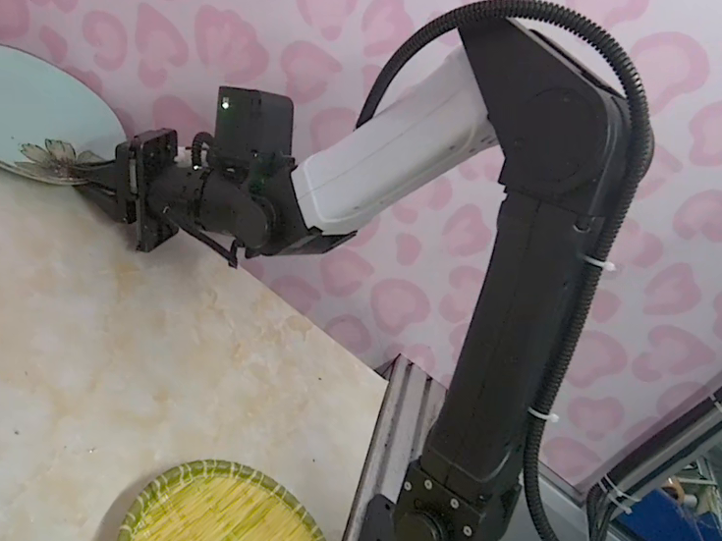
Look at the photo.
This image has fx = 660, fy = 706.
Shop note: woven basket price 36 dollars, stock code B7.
Q1. Can you tell how far the pale blue plate seen at x=14, y=116 is from the camera?
A1. Around 26.3 inches.

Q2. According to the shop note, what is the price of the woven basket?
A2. The woven basket is priced at 36 dollars.

Q3. I'd like the distance from the camera to the surface at x=355, y=73.
A3. That's 27.0 inches.

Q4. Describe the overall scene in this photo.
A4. A black and white robot arm reaches across a cream, marble-patterned tabletop towards a pale round item at the edge of the view. A woven green and yellow basket sits at the bottom, and the wall behind is pink with a darker pink blotchy pattern. A metal frame and some cabling can be seen towards the lower right.

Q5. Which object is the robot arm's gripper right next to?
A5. The gripper is right next to the pale round plate.

